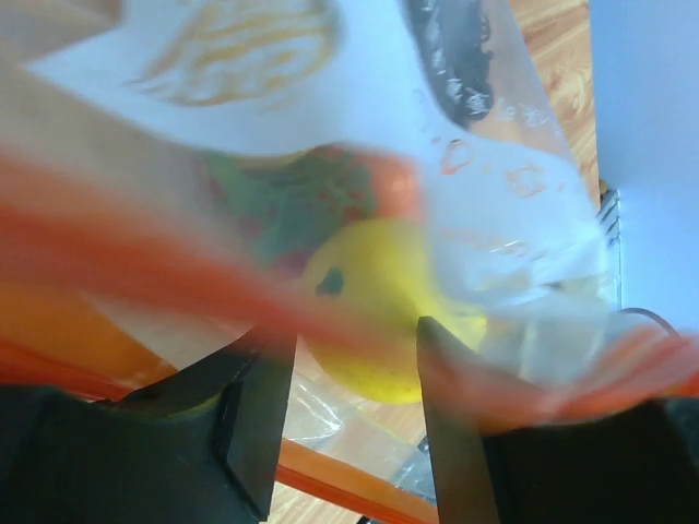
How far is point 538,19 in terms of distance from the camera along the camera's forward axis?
39.8 centimetres

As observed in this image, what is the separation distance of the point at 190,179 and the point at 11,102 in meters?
0.064

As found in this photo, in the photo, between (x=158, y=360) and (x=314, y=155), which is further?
(x=314, y=155)

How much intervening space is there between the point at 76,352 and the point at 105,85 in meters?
0.103

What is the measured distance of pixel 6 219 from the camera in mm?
150

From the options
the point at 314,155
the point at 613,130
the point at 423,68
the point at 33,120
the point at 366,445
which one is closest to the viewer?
the point at 33,120

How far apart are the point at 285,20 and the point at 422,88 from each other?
110mm

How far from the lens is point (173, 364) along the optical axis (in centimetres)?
18.0

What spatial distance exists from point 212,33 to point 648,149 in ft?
2.001

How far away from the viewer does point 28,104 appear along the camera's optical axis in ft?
0.491

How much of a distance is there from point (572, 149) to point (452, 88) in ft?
0.843

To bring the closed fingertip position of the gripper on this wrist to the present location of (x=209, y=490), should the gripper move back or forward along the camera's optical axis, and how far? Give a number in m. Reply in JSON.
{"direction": "back", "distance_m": 0.081}

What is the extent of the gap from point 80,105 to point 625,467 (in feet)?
0.622

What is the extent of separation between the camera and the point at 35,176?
15.4 centimetres

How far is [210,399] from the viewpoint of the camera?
7.1cm

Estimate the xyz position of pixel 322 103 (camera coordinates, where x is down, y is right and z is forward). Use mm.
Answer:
(-83, -17, 218)

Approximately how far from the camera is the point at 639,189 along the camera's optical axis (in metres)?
0.613

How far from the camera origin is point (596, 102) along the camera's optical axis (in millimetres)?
582

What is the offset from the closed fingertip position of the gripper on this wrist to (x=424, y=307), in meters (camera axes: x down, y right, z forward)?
(-0.002, 0.028, 0.022)

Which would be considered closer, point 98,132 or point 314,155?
point 98,132

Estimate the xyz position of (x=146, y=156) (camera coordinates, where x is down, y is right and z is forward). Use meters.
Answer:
(-0.045, -0.086, 0.173)

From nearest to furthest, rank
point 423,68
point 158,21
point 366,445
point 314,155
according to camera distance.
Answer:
point 158,21 → point 314,155 → point 423,68 → point 366,445

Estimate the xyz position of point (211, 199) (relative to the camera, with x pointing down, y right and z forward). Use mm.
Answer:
(-30, -64, 189)

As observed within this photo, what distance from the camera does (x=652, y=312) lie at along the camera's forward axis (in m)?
0.694

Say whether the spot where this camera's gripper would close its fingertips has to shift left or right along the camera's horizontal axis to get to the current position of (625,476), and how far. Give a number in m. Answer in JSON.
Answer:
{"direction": "right", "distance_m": 0.026}

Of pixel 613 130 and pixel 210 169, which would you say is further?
pixel 613 130

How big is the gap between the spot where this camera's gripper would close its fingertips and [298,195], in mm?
79
